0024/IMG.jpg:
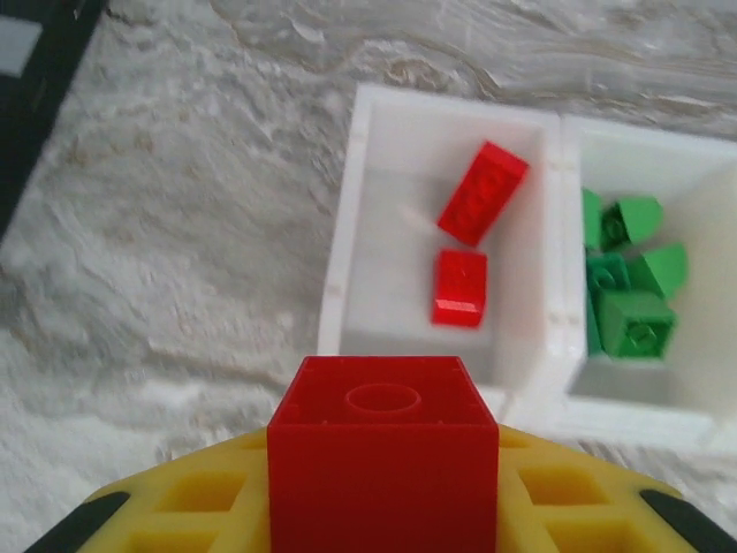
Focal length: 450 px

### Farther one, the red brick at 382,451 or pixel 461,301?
pixel 461,301

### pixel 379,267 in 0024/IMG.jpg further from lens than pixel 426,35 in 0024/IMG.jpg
nope

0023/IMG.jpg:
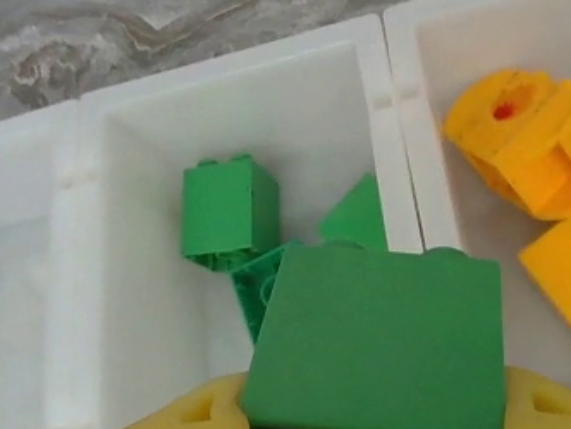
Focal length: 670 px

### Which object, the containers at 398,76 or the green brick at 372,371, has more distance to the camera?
the containers

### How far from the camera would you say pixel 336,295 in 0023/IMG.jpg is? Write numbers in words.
ninety-one millimetres

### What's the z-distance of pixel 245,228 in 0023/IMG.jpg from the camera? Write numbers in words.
two hundred seventy-four millimetres

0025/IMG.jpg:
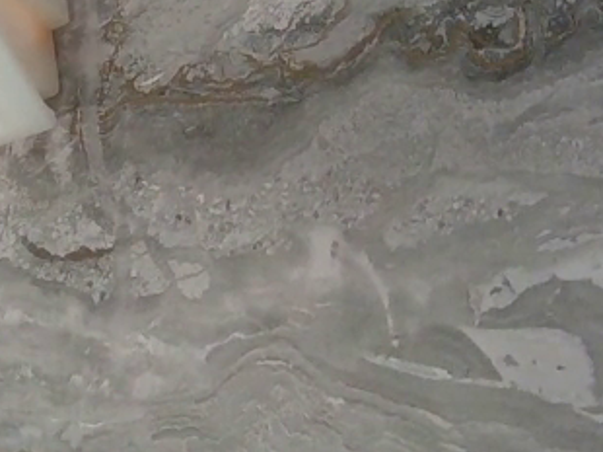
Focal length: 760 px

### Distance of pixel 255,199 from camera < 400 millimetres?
yep

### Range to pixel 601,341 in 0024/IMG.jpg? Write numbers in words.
two hundred seventy-nine millimetres

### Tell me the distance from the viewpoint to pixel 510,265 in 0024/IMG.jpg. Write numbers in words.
two hundred seventy-nine millimetres

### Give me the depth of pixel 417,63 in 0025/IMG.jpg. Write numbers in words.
two hundred forty-eight millimetres

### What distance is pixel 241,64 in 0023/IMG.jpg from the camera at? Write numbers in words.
two hundred forty-four millimetres

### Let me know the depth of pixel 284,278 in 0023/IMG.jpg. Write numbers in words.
ninety-five millimetres

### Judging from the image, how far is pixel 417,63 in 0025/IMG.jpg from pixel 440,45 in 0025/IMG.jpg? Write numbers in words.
nine millimetres

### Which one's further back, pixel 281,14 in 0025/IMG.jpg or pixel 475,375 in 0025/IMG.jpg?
pixel 281,14 in 0025/IMG.jpg

